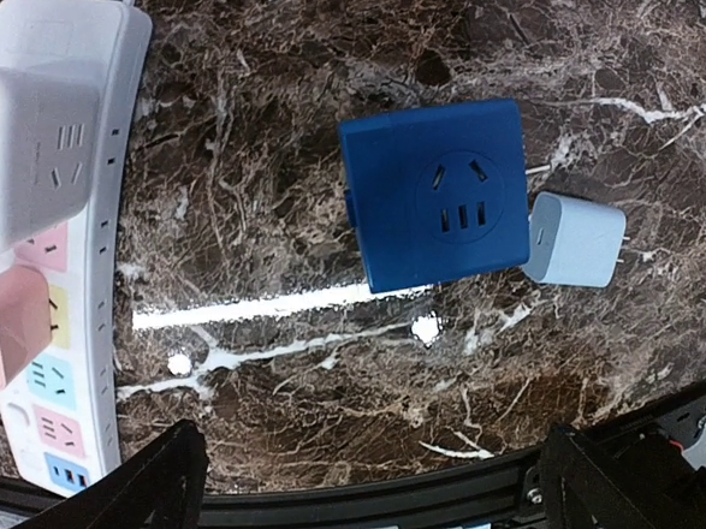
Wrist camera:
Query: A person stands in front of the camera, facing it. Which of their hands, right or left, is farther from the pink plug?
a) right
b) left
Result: b
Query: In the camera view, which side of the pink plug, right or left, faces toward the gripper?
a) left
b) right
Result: b
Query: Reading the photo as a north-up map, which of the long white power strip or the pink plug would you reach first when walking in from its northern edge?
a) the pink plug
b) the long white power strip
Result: b
